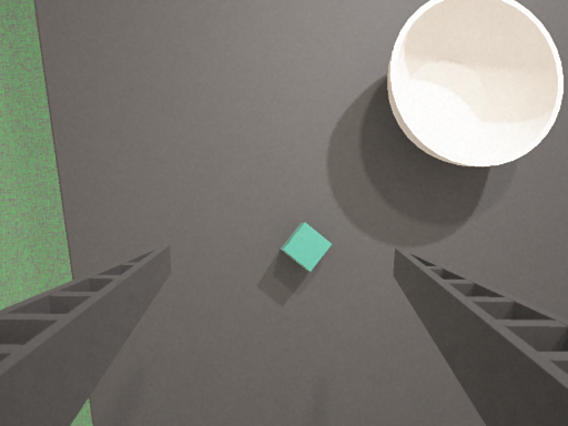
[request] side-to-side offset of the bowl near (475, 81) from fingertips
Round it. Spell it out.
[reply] right by twelve centimetres
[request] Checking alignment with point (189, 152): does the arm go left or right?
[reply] left
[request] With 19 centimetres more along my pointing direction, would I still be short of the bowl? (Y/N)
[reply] N
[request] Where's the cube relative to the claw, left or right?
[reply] right
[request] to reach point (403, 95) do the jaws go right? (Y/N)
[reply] Y
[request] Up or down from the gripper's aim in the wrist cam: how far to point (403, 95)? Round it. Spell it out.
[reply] up by seven centimetres
